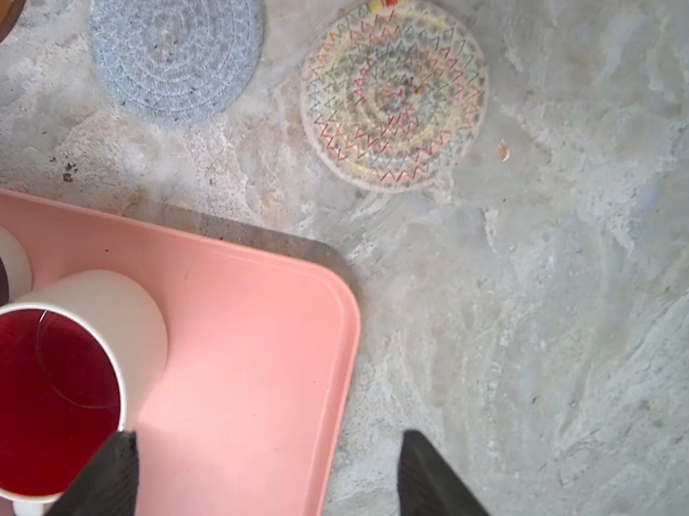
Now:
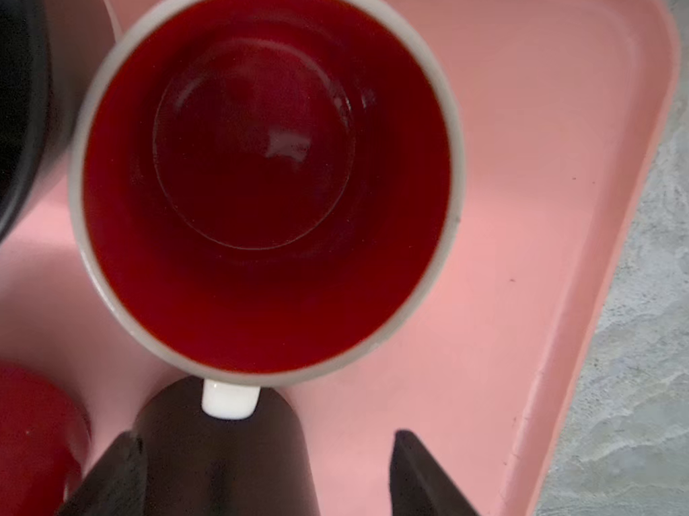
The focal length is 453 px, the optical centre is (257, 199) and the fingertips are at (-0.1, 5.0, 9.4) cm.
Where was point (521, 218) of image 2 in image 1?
[279, 405]
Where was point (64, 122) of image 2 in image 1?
out of view
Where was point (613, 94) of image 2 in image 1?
[332, 328]
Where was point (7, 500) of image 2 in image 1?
out of view
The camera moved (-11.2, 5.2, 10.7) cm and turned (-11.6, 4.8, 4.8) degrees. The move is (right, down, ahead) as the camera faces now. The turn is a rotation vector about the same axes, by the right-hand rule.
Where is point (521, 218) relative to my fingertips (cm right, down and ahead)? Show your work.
Same point in image 1: (279, 405)
Lens distortion: small
Corrected for the turn = (279, 405) rotated by (11.6, -4.8, -4.8) degrees = (253, 301)
Shift in x = 253 - 521 = -268 px
Pixels from centre = 253 - 257 = -4 px
Depth = (focal length * move right - pixels from centre * move ahead) / shift = (453 * (-11.2) - (-4) * 10.7) / (-268) = (-5073.6 - (-42.8)) / (-268) = -5030.8 / (-268) = 18.8 cm
Right of the camera = (x - centre x) * depth / focal length = (521 - 257) * 18.8 / 453 = 11.0 cm
Down from the camera = (y - centre y) * depth / focal length = (218 - 199) * 18.8 / 453 = 0.8 cm
From the fingertips = (right, down, depth) - fingertips = (11.0, 0.8, 18.8) - (-0.1, 5.0, 9.4) = (11.1, -4.2, 9.4) cm
Would closing now pinch that exact spot? no
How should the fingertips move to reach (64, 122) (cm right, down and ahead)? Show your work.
Same point in image 1: out of view, so can't triangulate
Depth: about 8.2 cm
Right of the camera = (x - centre x) * depth / focal length = (64 - 257) * 8.2 / 453 = -3.5 cm
Down from the camera = (y - centre y) * depth / focal length = (122 - 199) * 8.2 / 453 = -1.4 cm
From the fingertips = (right, down, depth) - fingertips = (-3.5, -1.4, 8.2) - (-0.1, 5.0, 9.4) = (-3.4, -6.4, -1.2) cm
Would closing now pinch that exact spot? no
